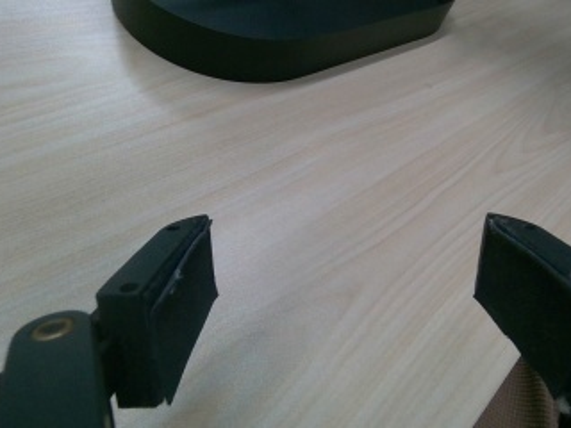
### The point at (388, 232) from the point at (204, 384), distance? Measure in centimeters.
11.0 centimeters

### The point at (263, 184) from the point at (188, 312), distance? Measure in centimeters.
11.3 centimeters

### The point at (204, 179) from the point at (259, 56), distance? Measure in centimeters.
8.2 centimeters

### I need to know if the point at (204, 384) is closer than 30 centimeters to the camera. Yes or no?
yes

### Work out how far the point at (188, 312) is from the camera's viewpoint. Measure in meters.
0.086 meters

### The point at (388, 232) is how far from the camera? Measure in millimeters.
194 millimeters

